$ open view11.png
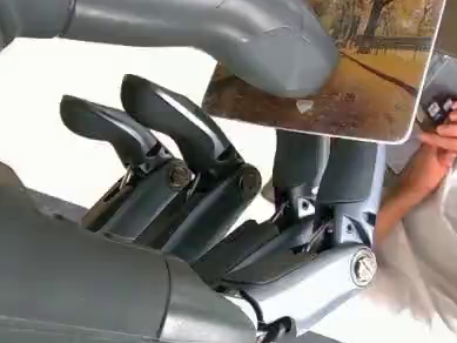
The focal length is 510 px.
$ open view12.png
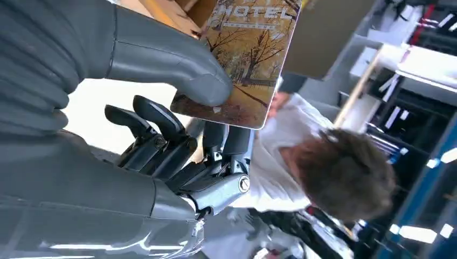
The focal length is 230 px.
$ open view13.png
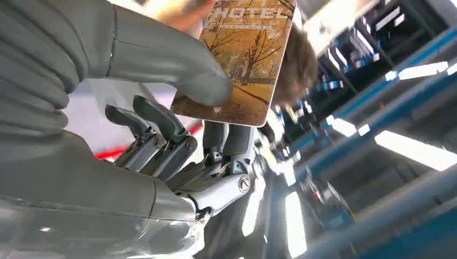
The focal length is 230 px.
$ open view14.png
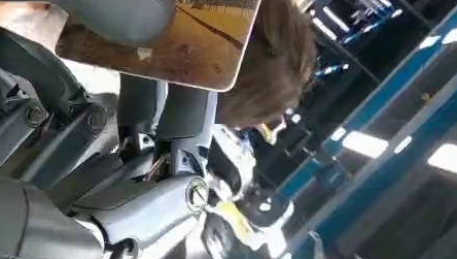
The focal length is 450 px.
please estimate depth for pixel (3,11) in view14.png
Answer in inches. 22.9 in from the camera.
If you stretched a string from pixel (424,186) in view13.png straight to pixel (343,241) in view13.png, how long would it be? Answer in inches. Around 34.2 in.
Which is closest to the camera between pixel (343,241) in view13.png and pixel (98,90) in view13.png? Pixel (98,90) in view13.png, I think.
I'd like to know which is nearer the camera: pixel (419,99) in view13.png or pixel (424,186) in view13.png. Pixel (424,186) in view13.png is the nearer one.
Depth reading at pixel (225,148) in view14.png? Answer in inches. 78.6 in or so.
